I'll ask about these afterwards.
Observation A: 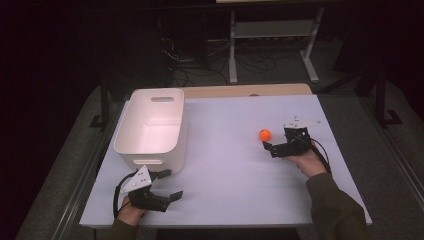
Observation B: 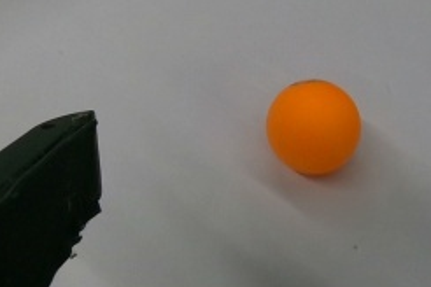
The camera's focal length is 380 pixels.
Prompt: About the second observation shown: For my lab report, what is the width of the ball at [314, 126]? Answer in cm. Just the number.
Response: 4

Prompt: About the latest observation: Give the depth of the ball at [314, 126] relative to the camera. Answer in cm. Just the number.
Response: 15

